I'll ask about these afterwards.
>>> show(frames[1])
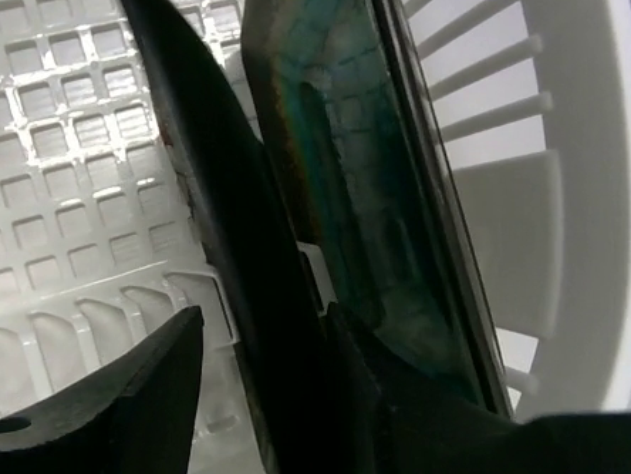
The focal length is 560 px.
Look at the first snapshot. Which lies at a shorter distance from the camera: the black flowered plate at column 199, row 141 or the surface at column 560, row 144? The black flowered plate at column 199, row 141, it seems.
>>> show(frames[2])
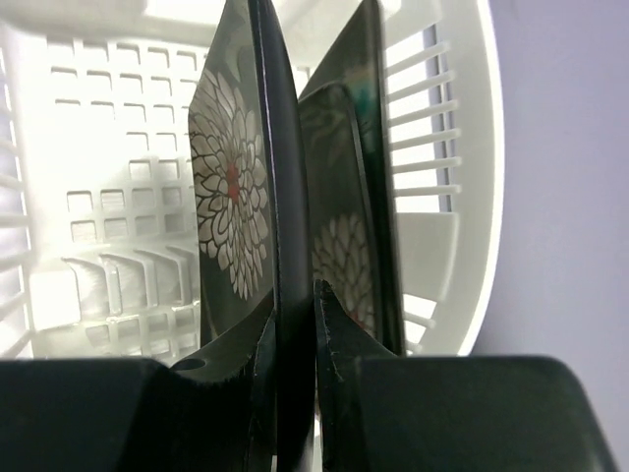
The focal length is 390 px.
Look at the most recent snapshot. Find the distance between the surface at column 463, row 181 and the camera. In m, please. About 0.301 m.
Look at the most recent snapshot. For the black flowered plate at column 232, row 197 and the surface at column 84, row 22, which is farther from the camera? The surface at column 84, row 22 lies farther out.
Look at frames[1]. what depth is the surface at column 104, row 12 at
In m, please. I'd say 0.293 m.
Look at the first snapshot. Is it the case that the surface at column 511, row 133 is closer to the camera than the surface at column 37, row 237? yes
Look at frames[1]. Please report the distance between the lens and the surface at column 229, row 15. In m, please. It's 0.311 m away.
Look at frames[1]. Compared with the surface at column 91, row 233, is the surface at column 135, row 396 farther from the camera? no
